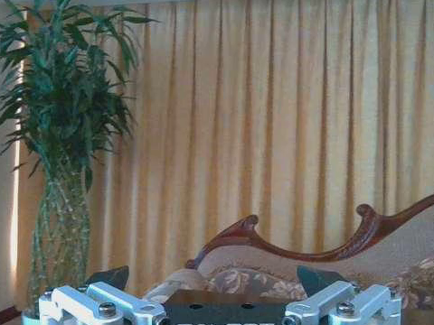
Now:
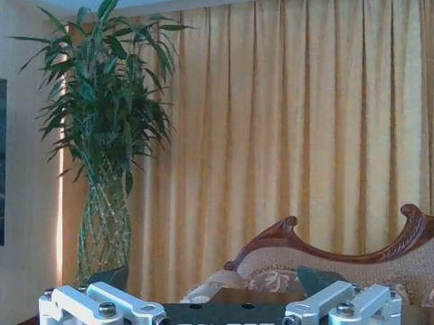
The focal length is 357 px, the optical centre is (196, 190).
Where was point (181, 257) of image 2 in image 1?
[142, 255]
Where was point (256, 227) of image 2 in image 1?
[218, 225]
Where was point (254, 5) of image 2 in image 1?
[220, 3]
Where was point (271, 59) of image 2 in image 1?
[236, 57]
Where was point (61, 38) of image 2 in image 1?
[17, 23]
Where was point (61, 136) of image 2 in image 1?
[17, 128]
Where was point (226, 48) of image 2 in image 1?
[191, 44]
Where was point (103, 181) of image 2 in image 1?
[61, 175]
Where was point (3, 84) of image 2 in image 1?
out of view
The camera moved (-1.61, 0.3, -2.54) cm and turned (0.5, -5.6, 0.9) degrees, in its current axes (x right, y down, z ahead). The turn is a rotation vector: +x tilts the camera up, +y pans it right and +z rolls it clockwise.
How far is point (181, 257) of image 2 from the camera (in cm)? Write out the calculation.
Same point in image 1: (142, 255)
Lens distortion: small
Without the rotation = (142, 255) rotated by (-0.5, 5.6, -0.9) degrees = (178, 258)
Parallax in x = 178 - 181 = -3 px, too small to triangulate
Depth by eye: about 255.7 cm
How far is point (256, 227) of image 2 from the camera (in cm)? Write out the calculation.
Same point in image 1: (218, 225)
Lens distortion: small
Without the rotation = (218, 225) rotated by (-0.5, 5.6, -0.9) degrees = (254, 228)
Parallax in x = 254 - 256 = -2 px, too small to triangulate
Depth by eye: about 243.3 cm
